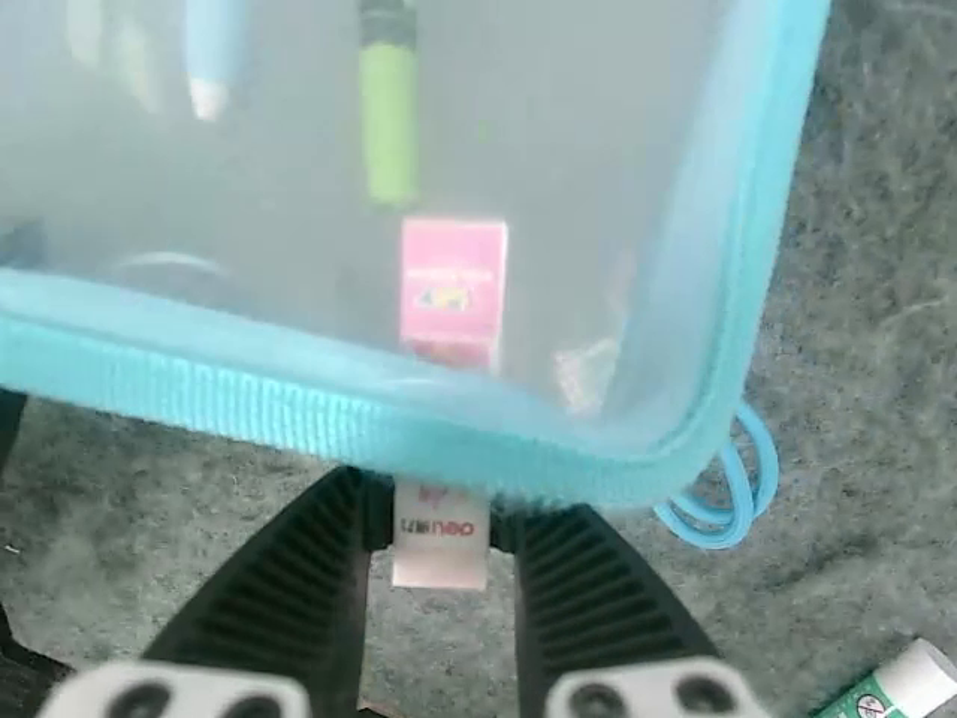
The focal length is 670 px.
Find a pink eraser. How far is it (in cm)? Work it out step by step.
Pixel: (441, 552)
Opposite edges: (393, 533), (489, 537)
Size in the image = √((489 - 393)² + (537 - 533)²) = 96 px
Real size ≈ 1.7 cm
Distance from the camera = focal length × real size / size in the image = 670 × 1.7 / 96 = 11.9 cm
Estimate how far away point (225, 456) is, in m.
0.22
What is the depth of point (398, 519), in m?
0.12
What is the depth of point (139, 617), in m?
0.25
